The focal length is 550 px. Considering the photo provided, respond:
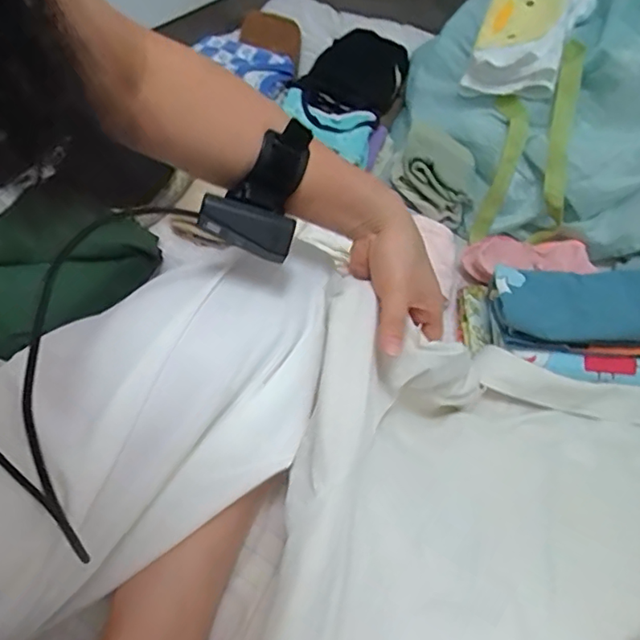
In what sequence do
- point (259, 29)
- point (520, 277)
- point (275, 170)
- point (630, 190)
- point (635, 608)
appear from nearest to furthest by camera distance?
1. point (275, 170)
2. point (635, 608)
3. point (520, 277)
4. point (630, 190)
5. point (259, 29)

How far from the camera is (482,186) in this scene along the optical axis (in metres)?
0.767

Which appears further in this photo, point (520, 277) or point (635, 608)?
point (520, 277)

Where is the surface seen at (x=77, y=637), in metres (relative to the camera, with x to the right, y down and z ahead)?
(-0.187, 0.245, 0.431)

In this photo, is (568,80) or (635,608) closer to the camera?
(635,608)

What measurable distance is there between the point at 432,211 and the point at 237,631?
1.673 ft

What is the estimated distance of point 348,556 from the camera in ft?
1.218

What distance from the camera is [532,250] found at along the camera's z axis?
0.685 metres

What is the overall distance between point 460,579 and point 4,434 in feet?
1.141

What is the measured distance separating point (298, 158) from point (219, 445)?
225 millimetres

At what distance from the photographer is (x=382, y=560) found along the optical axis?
39.0cm

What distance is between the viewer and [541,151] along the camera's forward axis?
70.1 centimetres

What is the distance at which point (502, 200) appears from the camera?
73.9cm

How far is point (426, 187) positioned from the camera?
68.9 cm

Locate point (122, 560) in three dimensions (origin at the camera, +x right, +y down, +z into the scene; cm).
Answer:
(-14.8, 18.0, 41.8)

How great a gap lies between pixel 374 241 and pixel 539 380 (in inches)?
9.05

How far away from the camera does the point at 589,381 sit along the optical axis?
0.538 metres

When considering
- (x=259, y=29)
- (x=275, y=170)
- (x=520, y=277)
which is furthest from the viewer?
(x=259, y=29)

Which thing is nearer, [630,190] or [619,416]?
[619,416]

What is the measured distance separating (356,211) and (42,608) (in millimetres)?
361

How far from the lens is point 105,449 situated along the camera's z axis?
40.9 centimetres

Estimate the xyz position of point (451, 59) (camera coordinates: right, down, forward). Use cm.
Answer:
(19.7, -38.9, 82.3)

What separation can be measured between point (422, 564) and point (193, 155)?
0.344m
